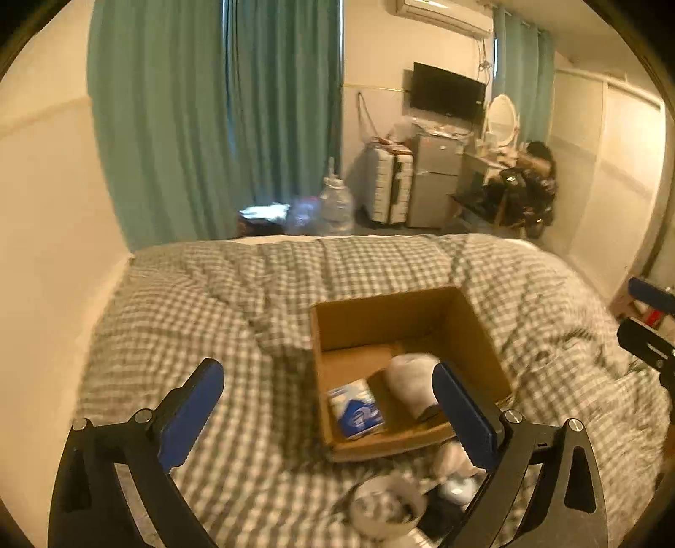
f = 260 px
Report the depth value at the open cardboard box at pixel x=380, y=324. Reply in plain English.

The depth at the open cardboard box at pixel x=380, y=324 is 37.8 centimetres.

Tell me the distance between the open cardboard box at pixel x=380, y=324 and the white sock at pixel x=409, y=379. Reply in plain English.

Measured point to point, the open cardboard box at pixel x=380, y=324 and the white sock at pixel x=409, y=379 are 9.7 centimetres apart.

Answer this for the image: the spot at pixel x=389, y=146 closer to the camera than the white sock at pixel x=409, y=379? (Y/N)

N

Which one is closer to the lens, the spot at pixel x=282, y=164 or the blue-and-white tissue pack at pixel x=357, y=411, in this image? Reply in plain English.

Between the blue-and-white tissue pack at pixel x=357, y=411 and the spot at pixel x=282, y=164, the nearer to the camera turns out to be the blue-and-white tissue pack at pixel x=357, y=411.

